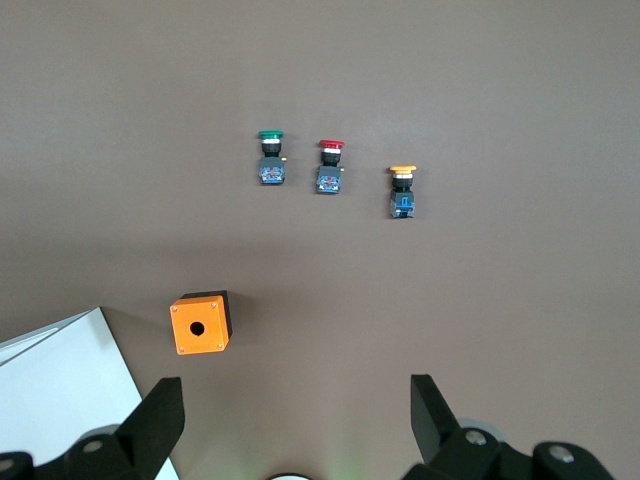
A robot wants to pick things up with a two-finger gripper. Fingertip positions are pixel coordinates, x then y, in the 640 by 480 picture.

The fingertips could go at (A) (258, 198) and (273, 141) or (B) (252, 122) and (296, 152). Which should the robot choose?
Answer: B

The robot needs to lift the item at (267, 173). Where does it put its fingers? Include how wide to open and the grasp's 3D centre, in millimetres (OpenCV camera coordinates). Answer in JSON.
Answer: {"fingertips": [[255, 157], [292, 157]], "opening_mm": 56, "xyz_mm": [-73, -128, 590]}

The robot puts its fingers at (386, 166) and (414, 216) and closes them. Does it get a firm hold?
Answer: Yes

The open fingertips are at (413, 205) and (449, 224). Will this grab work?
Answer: No

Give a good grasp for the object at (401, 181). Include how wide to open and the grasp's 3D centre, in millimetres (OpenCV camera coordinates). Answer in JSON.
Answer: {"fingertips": [[384, 192], [415, 191]], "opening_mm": 48, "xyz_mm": [120, -77, 598]}

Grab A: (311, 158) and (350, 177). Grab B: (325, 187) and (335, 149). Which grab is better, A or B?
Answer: A

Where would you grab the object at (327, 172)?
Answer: [[312, 165], [348, 168]]

